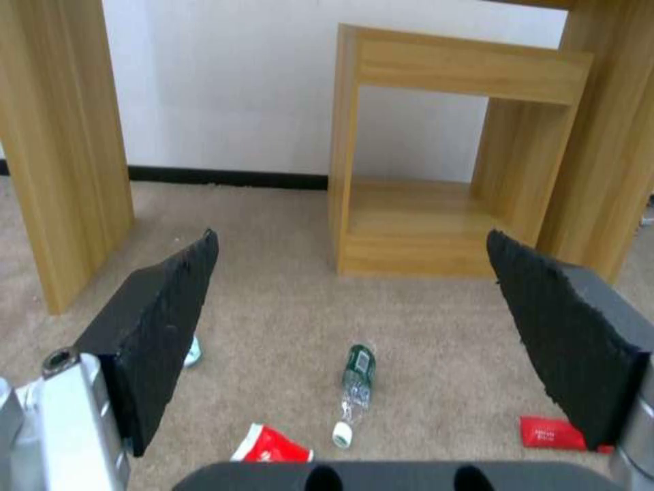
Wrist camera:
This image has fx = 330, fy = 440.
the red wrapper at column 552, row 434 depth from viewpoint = 57 centimeters.
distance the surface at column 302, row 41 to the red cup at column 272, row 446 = 102 centimeters.
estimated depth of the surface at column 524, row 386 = 68 centimeters.
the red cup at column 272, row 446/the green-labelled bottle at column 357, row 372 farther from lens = The green-labelled bottle.
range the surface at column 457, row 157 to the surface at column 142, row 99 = 122 centimeters.
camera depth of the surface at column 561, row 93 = 80 centimeters.
